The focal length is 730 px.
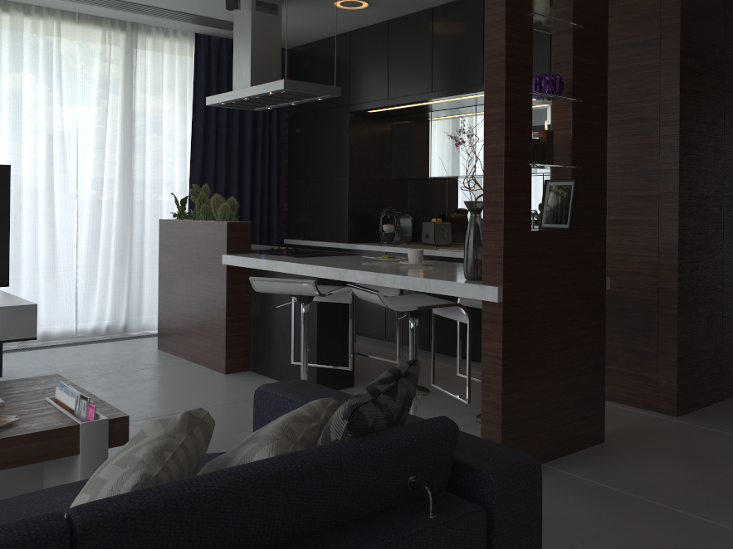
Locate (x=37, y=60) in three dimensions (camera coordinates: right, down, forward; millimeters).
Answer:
(-2490, -1616, 5447)

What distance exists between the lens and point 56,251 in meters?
5.68

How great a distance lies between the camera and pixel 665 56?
3.75 metres

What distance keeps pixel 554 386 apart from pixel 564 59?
1.42 m

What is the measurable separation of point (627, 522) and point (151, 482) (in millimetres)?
1883

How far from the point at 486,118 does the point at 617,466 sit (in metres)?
1.55

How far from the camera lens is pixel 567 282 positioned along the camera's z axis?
10.5 ft

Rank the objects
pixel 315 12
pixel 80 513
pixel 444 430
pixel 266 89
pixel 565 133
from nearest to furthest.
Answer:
1. pixel 80 513
2. pixel 444 430
3. pixel 565 133
4. pixel 266 89
5. pixel 315 12

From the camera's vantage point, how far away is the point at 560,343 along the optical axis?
3.18 metres

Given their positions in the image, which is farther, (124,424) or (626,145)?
(626,145)

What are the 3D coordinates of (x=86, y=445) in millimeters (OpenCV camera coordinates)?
(-928, 564, 2509)

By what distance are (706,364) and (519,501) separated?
2.81 m

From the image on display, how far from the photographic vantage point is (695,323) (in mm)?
3932

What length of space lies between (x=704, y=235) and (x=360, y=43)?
3189 mm

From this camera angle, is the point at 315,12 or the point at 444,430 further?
the point at 315,12

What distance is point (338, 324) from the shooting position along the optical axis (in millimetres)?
4319

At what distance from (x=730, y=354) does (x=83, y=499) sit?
3.85 m

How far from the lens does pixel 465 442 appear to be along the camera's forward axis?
1.80 metres

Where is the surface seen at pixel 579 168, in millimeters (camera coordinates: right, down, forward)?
(940, -466, 3193)

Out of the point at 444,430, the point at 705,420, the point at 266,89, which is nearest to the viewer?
the point at 444,430

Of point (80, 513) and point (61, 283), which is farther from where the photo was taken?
point (61, 283)

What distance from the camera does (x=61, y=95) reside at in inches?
219

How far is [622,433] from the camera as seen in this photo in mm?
3582
